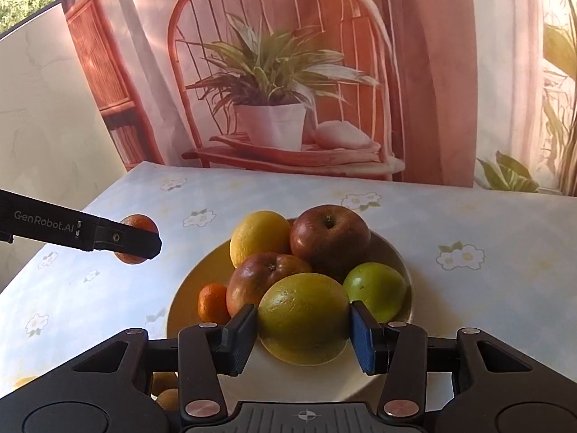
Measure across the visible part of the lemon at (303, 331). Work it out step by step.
Actual span ≈ 3.6 cm
Edge pixels: (303, 273), (303, 365)
Span in pixels = 365 - 273 = 92 px
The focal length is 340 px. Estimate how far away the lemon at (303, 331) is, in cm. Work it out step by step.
Distance from the camera = focal length × actual span / span in pixels = 340 × 3.6 / 92 = 13.3 cm
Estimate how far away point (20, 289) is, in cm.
39.7
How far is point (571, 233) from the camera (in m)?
0.266
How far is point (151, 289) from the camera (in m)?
0.344
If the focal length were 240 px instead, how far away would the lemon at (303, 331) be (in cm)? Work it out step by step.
Distance from the camera = focal length × actual span / span in pixels = 240 × 3.6 / 92 = 9.4 cm
